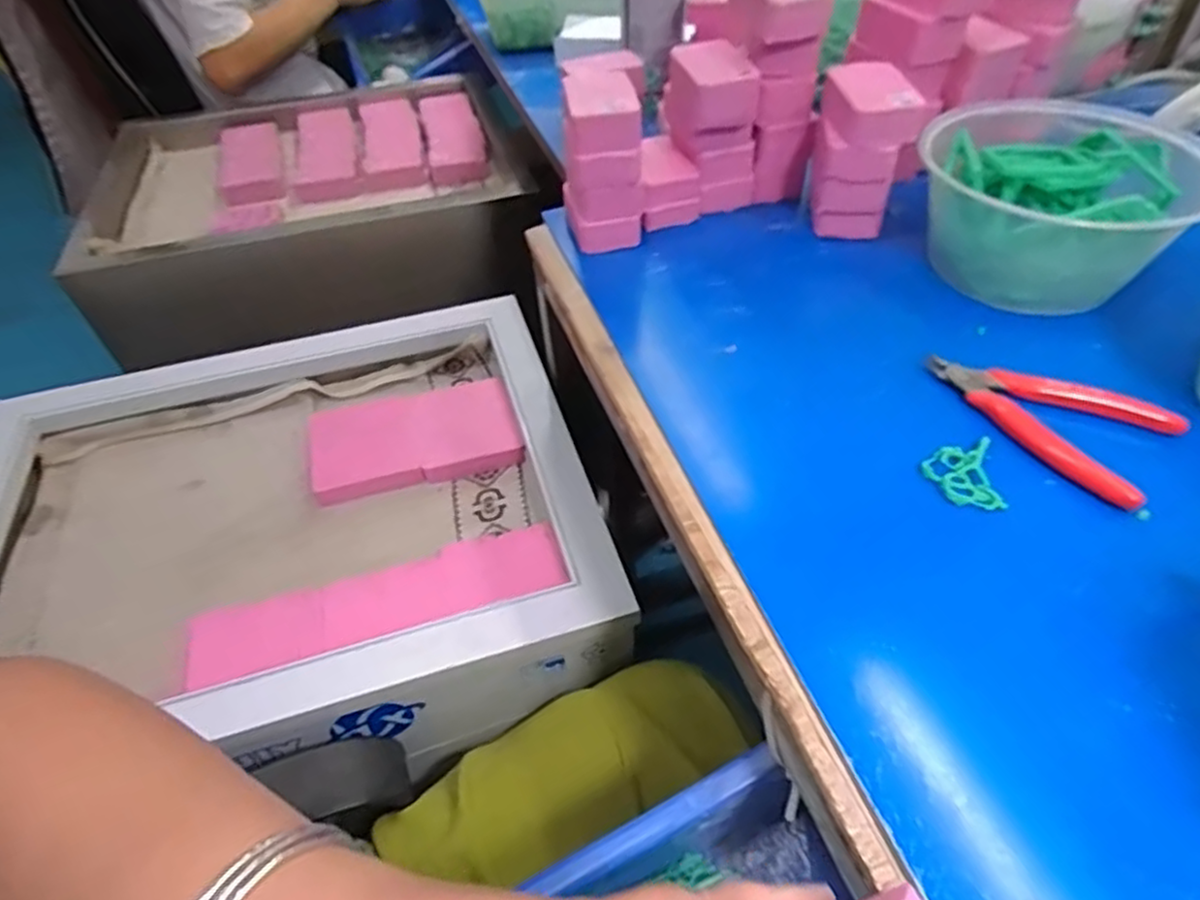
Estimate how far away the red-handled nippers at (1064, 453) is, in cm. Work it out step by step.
Opposite edges: (925, 360), (1188, 430)
Actual size ≈ 14.8 cm
Size in the image = √((1188 - 925)² + (430 - 360)²) = 272 px
Focal length ≈ 680 px
Depth = focal length × actual size / size in the image = 680 × 14.8 / 272 = 37.0 cm
